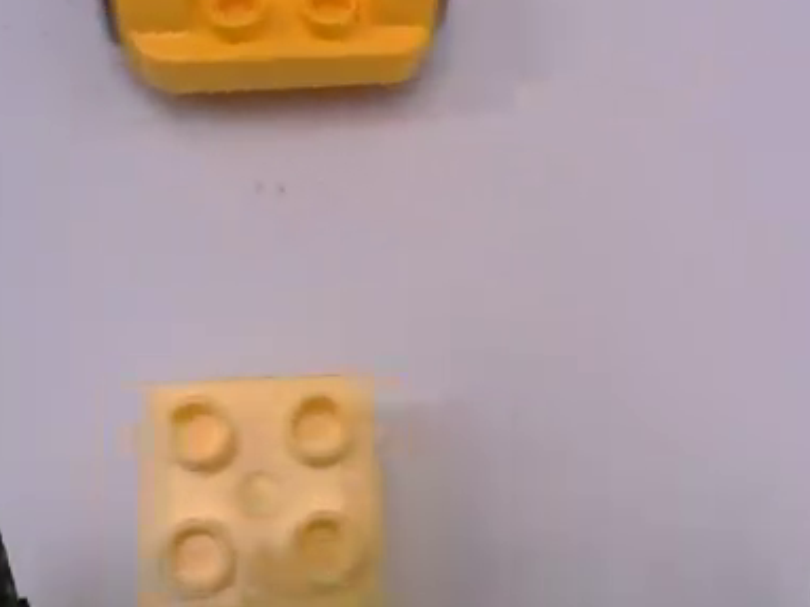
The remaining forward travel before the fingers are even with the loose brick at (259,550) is 9 mm.
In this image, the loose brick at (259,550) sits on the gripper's left.
